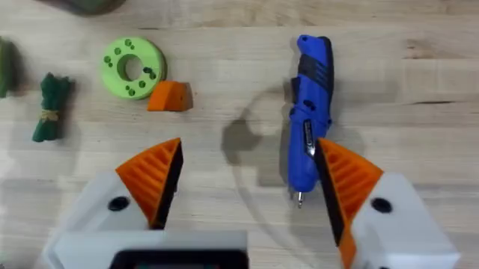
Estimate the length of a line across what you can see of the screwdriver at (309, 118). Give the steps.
Real size ≈ 19.8 cm
Edge pixels: (305, 192), (315, 36)
Size in the image = √((315 − 305)² + (192 − 36)²) = 156 px
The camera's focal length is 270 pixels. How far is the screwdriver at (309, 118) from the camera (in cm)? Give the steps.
Depth = focal length × real size / size in the image = 270 × 19.8 / 156 = 34.3 cm
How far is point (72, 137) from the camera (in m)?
0.417
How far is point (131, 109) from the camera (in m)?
0.406
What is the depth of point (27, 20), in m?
0.411
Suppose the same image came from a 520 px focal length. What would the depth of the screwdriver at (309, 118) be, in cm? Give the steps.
Depth = focal length × real size / size in the image = 520 × 19.8 / 156 = 66.0 cm
